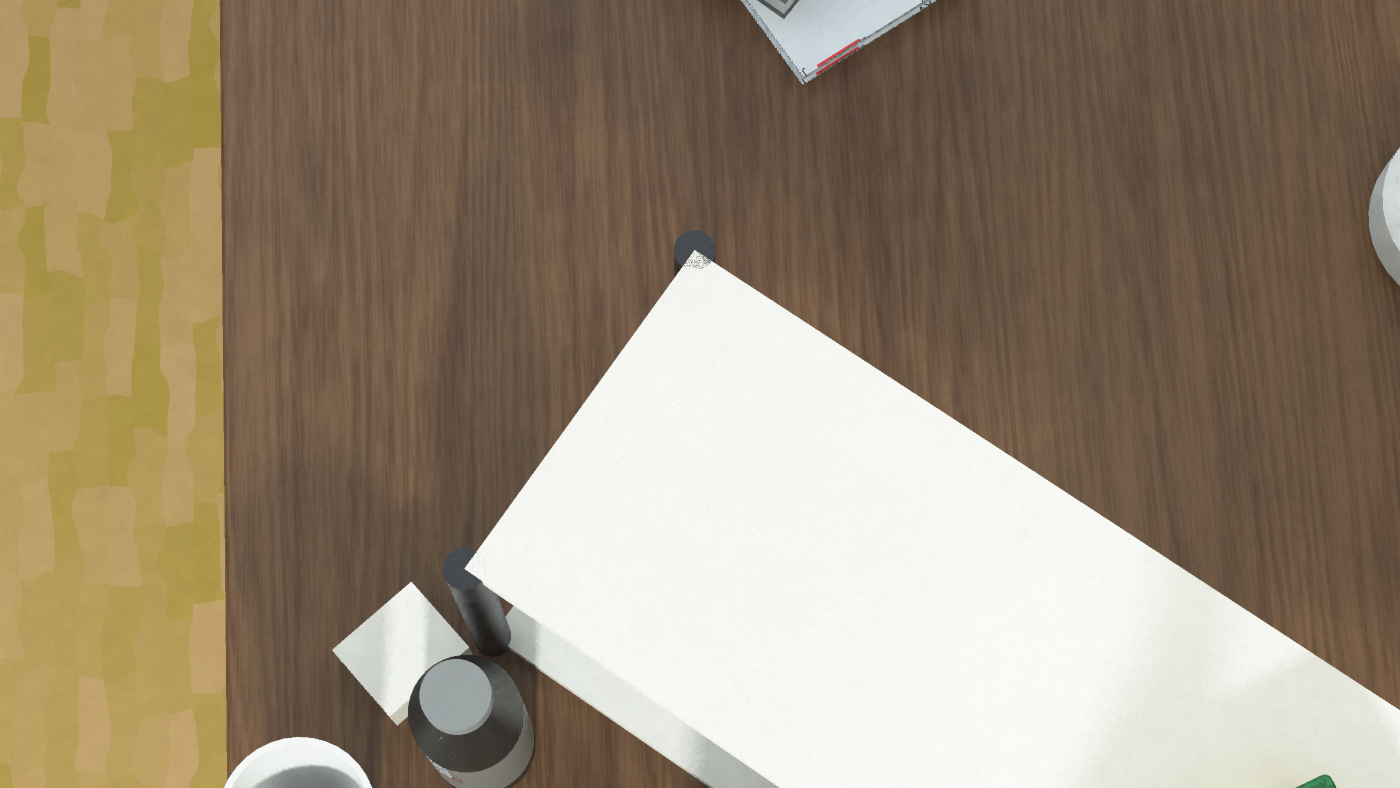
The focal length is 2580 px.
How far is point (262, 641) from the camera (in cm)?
123.6
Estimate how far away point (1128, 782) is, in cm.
105.2
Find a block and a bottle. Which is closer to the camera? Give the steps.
Block: at (399, 649), depth ≈ 120.4 cm
Bottle: at (472, 723), depth ≈ 107.0 cm
Comparison: 107.0 < 120.4
Answer: bottle
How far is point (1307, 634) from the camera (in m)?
1.240
